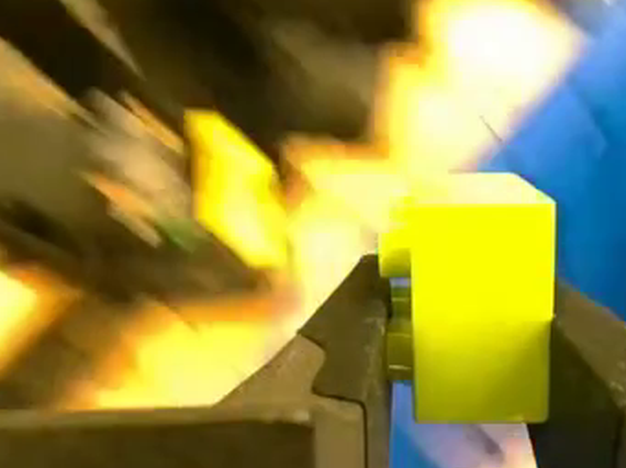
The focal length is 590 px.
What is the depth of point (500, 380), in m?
0.085
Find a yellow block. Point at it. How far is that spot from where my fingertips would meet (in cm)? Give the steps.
Where the fingertips would meet: pixel (457, 283), depth: about 10.9 cm
Yellow block: pixel (480, 289), depth: about 8.4 cm
Forward = object depth - fingertip depth = 8.4 - 10.9 = -2.5 cm
Right of the fingertips: about 0.1 cm
Down from the fingertips: about -0.3 cm
Distance = sqrt(forward^2 + right^2 + down^2) = sqrt((-2.5)^2 + 0.1^2 + (-0.3)^2) = 2.5 cm
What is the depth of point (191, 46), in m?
0.223
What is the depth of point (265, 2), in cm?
19.6
